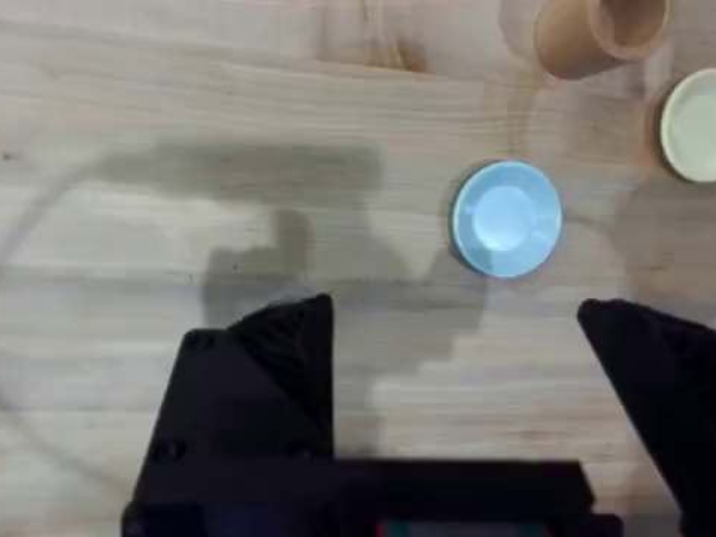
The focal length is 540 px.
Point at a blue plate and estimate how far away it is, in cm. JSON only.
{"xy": [506, 220], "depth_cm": 37.6}
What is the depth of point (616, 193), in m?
0.39
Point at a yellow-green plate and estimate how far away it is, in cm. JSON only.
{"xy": [707, 126], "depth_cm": 39.5}
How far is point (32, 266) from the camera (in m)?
0.33
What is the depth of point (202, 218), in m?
0.34
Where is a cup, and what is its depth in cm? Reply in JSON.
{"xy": [597, 30], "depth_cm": 31.4}
